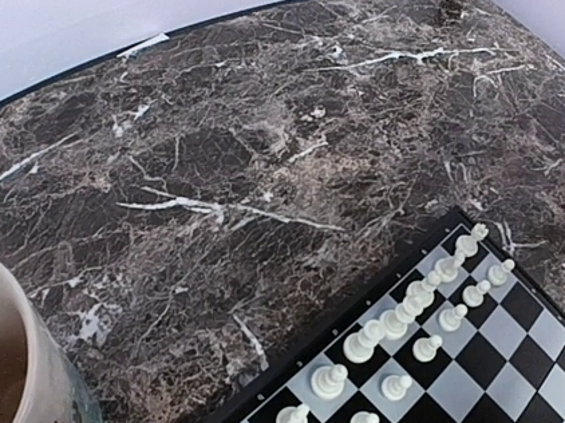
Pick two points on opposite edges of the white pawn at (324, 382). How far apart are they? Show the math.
Real span ~ 2.0 cm
Endpoints: (311, 382), (344, 382)
Apparent span = 344 - 311 = 33 px
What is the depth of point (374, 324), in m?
0.293
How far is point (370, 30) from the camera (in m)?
0.492
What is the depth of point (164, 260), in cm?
30.2
